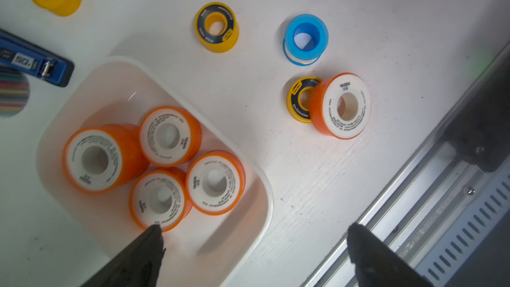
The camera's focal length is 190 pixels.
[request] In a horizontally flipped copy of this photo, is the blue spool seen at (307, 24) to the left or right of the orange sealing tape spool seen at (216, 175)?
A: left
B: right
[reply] A: left
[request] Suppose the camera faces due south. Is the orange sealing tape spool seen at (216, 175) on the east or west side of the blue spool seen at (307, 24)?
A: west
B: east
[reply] B: east
